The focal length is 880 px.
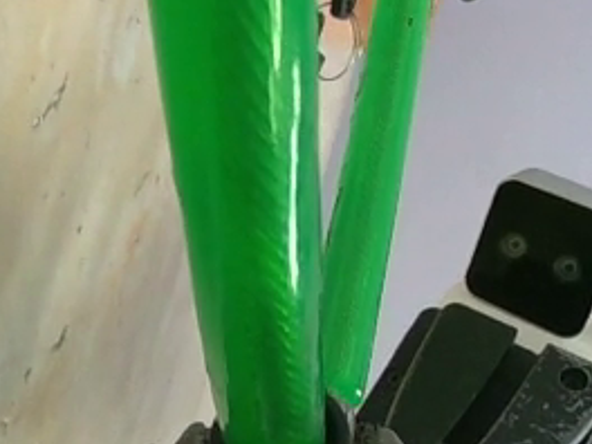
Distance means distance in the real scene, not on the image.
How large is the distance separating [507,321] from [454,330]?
0.033 m

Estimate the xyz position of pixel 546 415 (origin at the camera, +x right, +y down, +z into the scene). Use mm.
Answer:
(65, 50, 222)

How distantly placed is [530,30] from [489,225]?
534 mm

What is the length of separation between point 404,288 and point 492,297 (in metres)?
0.493

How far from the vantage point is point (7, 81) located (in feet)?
0.397

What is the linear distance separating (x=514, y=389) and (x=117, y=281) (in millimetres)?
108

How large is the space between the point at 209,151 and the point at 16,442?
9.9 centimetres

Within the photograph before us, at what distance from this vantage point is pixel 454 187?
76.7cm

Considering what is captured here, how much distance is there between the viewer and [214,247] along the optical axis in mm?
93

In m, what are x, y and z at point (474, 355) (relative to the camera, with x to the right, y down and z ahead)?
(0.049, 0.037, 0.238)

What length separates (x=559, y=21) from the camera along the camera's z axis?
763 millimetres

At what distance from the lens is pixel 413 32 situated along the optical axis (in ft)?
0.613

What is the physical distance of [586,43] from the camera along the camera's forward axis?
2.498 feet

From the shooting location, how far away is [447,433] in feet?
0.692

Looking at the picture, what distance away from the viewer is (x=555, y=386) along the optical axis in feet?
0.756

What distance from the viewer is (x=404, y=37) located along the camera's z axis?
0.610 feet

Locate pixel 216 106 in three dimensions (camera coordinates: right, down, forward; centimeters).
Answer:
(-0.7, -1.0, 8.3)
